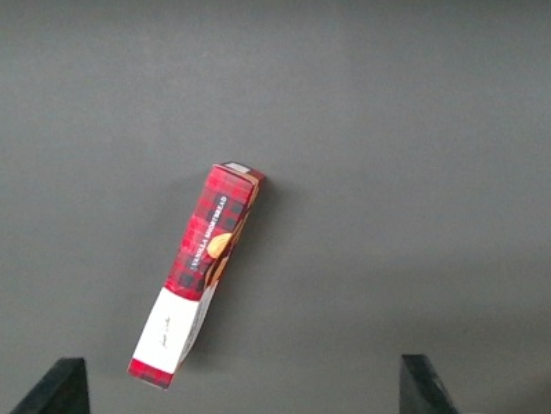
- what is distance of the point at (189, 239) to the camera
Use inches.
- It's roughly 19.3 in from the lens.
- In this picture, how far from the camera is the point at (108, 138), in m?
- Close to 0.573 m.
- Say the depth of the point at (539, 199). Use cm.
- Looks like 56.3 cm.
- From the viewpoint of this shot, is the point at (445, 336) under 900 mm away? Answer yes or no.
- Yes
